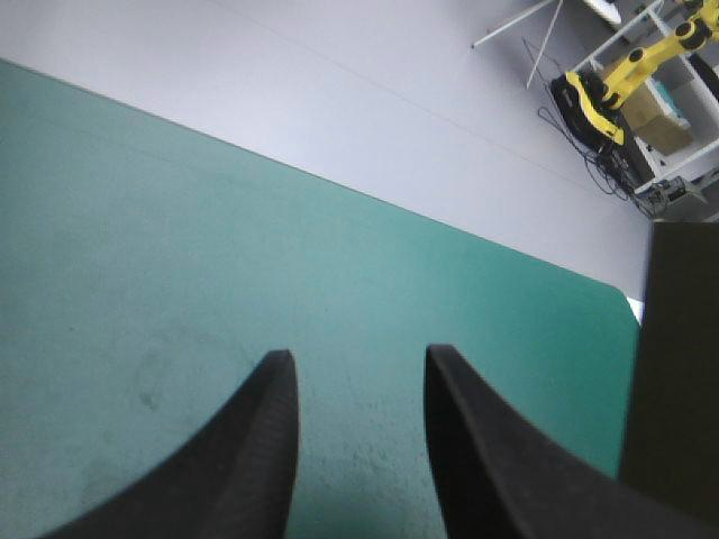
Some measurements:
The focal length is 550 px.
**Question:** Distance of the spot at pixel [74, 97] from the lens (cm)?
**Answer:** Around 49.8 cm.

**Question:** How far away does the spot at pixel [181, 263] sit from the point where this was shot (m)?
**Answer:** Its depth is about 0.472 m.

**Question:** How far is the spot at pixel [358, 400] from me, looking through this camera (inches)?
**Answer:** About 20.1 in from the camera.

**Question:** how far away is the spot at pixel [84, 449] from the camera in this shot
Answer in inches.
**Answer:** I'd say 14.0 in.

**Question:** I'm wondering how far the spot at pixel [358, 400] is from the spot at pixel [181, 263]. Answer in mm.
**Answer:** Around 201 mm, point to point.

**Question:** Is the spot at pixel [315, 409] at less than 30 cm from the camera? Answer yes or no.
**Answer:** No.

